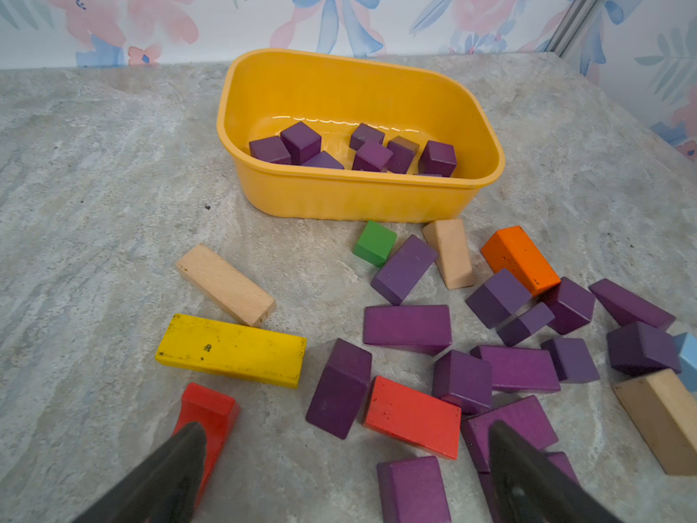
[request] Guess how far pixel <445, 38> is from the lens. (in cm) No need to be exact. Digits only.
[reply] 53
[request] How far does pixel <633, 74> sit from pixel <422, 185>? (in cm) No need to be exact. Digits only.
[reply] 62
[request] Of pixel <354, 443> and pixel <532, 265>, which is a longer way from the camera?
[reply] pixel <532, 265>
